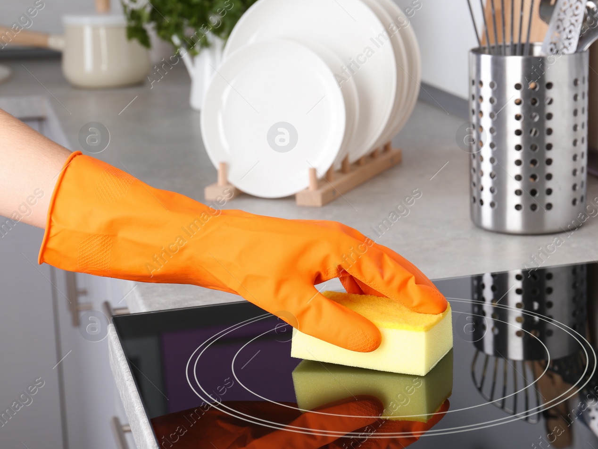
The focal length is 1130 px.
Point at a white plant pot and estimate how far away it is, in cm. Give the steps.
Location: (203, 68)
Edges: (191, 106), (213, 34)
Size in pixels = sqrt((213 - 191)**2 + (106 - 34)**2) = 75 px
Real size ~ 10.6 cm
Depth = focal length * real size / size in pixels = 1130 * 10.6 / 75 = 159.7 cm
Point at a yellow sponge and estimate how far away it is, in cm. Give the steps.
Location: (398, 336)
Edges: (292, 340), (452, 336)
Size in pixels = sqrt((452 - 292)**2 + (340 - 336)**2) = 160 px
Real size ~ 10.8 cm
Depth = focal length * real size / size in pixels = 1130 * 10.8 / 160 = 76.3 cm
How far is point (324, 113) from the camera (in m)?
1.15
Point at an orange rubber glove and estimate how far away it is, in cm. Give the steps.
Location: (226, 251)
Edges: (51, 209), (447, 306)
Size in pixels = sqrt((447 - 51)**2 + (306 - 209)**2) = 408 px
Real size ~ 28.1 cm
Depth = focal length * real size / size in pixels = 1130 * 28.1 / 408 = 77.8 cm
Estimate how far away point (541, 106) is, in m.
0.98
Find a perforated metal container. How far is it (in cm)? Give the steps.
Location: (528, 141)
Edges: (528, 233), (533, 44)
Size in pixels = sqrt((533 - 528)**2 + (233 - 44)**2) = 189 px
Real size ~ 16.7 cm
Depth = focal length * real size / size in pixels = 1130 * 16.7 / 189 = 99.8 cm
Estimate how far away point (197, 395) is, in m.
0.74
